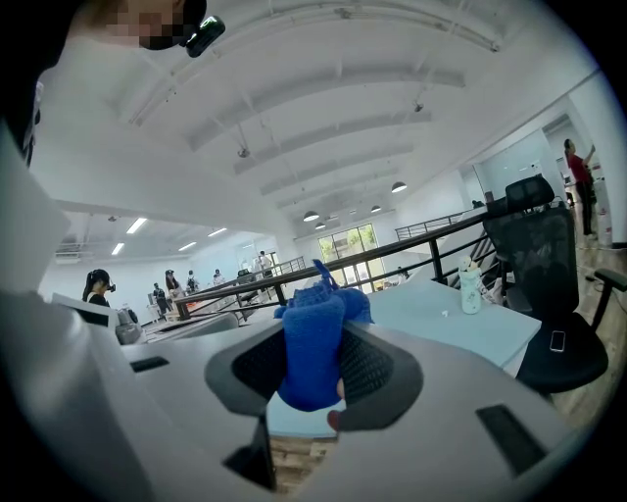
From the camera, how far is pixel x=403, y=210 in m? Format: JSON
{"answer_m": 5.91}

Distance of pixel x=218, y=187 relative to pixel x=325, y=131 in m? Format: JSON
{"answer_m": 2.98}

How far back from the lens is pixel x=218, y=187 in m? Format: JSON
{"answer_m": 3.08}

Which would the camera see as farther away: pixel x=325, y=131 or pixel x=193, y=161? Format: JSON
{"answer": "pixel x=325, y=131"}

